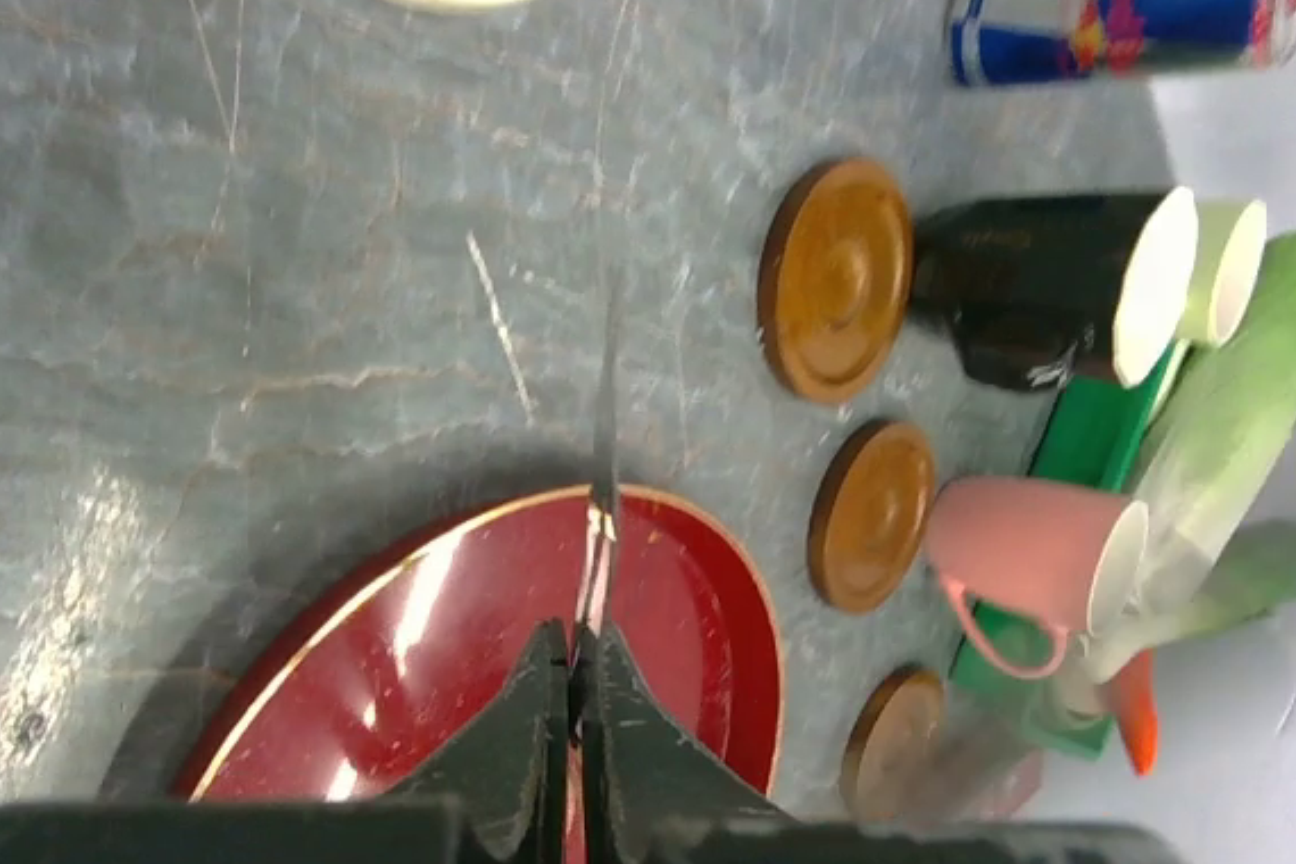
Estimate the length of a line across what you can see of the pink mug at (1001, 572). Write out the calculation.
Actual span ≈ 11.4 cm
Endpoints: (928, 558), (1126, 598)
Span in pixels = √((1126 − 928)² + (598 − 558)²) = 202 px
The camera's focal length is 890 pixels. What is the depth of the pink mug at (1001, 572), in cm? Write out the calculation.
Depth = focal length × actual span ÷ span in pixels = 890 × 11.4 ÷ 202 = 50.2 cm
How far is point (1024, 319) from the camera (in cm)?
39.8
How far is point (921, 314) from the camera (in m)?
0.444
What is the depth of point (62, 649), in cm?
22.7
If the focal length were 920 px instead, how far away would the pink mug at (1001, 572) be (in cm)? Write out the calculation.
Depth = focal length × actual span ÷ span in pixels = 920 × 11.4 ÷ 202 = 51.9 cm
